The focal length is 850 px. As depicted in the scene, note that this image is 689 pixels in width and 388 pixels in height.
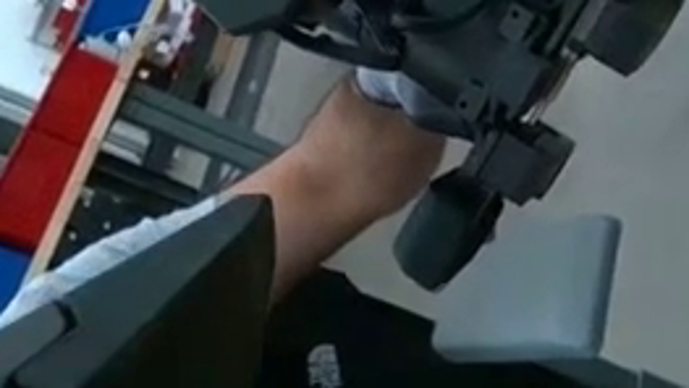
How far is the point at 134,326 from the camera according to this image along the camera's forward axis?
2.90 inches

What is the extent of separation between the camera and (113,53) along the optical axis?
10.797ft

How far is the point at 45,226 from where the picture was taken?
2.83 m

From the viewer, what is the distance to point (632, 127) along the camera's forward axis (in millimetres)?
1940

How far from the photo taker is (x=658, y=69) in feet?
6.30

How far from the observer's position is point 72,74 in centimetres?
318.9

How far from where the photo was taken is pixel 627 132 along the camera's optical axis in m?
1.95

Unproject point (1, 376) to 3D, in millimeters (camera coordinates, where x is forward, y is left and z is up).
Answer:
(66, 24, -13)

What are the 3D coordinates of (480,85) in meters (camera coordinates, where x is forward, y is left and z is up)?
(0.302, -0.049, 0.039)

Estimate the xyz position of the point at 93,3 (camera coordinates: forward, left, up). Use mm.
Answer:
(3365, 972, 748)

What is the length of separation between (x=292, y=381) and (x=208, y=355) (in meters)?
0.81

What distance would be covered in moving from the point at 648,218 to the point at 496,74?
1596 mm

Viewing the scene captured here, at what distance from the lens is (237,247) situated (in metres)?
0.09

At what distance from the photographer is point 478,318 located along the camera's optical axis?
0.68 metres
